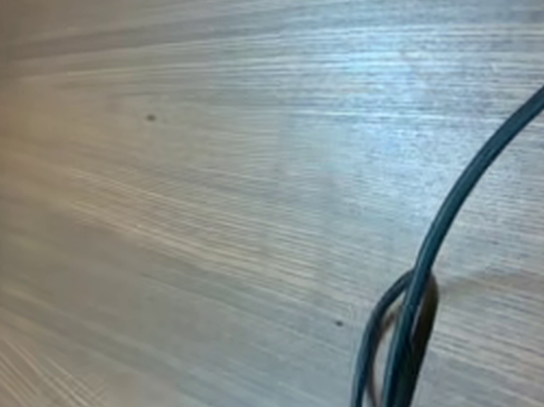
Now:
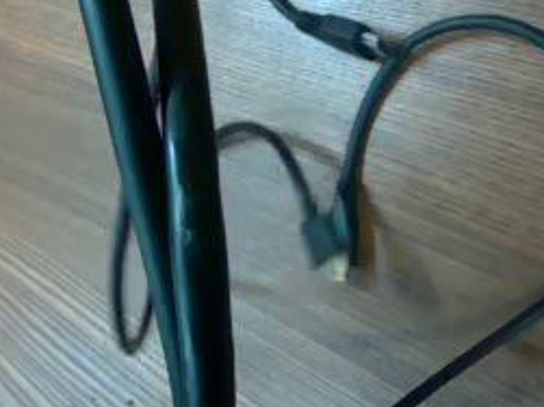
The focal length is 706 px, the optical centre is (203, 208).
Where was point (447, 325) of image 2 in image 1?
out of view
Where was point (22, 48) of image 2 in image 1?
[131, 234]
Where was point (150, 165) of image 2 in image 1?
moved
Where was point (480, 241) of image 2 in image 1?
out of view
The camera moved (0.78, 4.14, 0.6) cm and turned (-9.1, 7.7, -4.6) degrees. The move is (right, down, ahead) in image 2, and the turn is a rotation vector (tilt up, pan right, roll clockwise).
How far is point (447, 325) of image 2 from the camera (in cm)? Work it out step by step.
Same point in image 1: out of view, so can't triangulate
Estimated depth ~ 29.6 cm
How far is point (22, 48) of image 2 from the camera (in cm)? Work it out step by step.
Same point in image 1: (131, 234)
Lens distortion: small
Corrected for the turn = (131, 234) rotated by (9.1, -7.7, 4.6) degrees = (35, 111)
Shift in y = 111 - 48 = 63 px
Pixels from centre = 111 - 208 = -97 px
Depth = (focal length * move down - pixels from centre * move ahead) / shift = (706 * 4.14 - (-97) * 0.6) / 63 = (2922.84 - (-58.2)) / 63 = 2981.04 / 63 = 47.3 cm
